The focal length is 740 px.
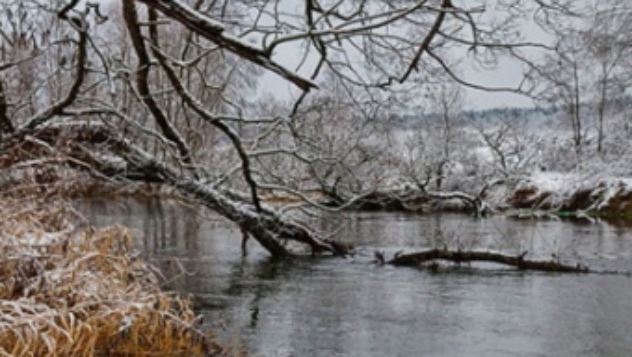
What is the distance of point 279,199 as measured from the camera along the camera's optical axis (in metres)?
12.4

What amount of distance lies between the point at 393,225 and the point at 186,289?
929 centimetres

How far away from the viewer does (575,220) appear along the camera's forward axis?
19.6 m

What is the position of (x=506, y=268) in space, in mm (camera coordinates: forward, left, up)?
(10279, -2506, -1213)

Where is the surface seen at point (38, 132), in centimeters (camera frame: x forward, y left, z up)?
(886, 345, 57)

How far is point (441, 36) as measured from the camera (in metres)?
7.09

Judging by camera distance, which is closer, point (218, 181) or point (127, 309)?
point (127, 309)

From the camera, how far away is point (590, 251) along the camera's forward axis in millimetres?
12317

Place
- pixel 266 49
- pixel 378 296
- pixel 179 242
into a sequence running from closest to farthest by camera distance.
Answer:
pixel 266 49 → pixel 378 296 → pixel 179 242

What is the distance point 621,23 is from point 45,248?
26.1 meters

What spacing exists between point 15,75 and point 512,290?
875 centimetres

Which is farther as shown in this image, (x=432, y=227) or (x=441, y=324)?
(x=432, y=227)

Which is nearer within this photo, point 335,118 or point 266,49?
point 266,49

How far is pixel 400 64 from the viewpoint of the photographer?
7.56 metres

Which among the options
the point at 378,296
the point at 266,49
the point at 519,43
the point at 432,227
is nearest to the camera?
the point at 266,49

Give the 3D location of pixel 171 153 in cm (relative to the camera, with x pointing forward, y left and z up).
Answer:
(1028, 203, 36)

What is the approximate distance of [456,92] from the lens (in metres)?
30.0

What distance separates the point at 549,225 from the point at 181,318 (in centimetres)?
1348

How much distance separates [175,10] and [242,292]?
379 cm

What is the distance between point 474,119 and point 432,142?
3805 mm

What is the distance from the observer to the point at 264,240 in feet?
34.1

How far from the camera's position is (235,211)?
32.9 ft

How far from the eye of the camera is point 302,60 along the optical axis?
634 centimetres
